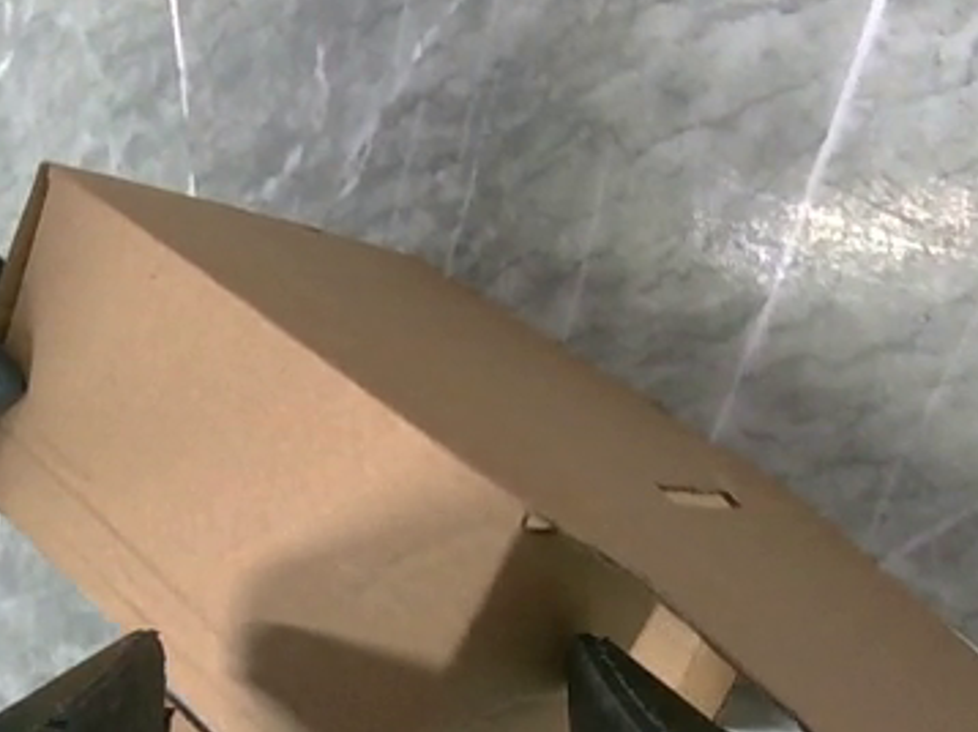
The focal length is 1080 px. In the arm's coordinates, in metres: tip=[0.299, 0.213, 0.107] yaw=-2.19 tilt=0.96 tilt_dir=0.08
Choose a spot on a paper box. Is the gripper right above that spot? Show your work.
Paper box: at (312, 465)
Spot straight below the gripper: (364, 662)
Error right in the picture ≈ -0.005 m
Error up in the picture ≈ 0.027 m
Picture right, in the arm's axes = (cos(yaw), sin(yaw)) = (cos(-2.19), sin(-2.19)) = (-0.580, -0.814)
Picture up, in the arm's axes = (-sin(yaw), cos(yaw)) = (0.814, -0.580)
Move = error right · picture right + error up · picture up = -0.005 · (-0.580, -0.814) + 0.027 · (0.814, -0.580) = (0.025, -0.012) m
New position = tip + move = (0.299, 0.213) + (0.025, -0.012) = (0.324, 0.201) m
Length of the move = √(0.025² + (-0.012)²) = 0.028 m
Lined up (within 0.02 m)? 0.028 ≥ 0.02, so no
